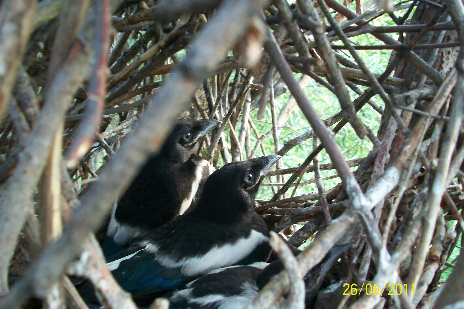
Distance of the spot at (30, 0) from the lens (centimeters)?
28.5 cm.

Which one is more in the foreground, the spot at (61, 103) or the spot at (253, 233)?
The spot at (61, 103) sits closer.

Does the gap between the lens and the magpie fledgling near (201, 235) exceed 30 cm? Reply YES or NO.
YES

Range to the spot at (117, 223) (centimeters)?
55.0 cm from the camera.

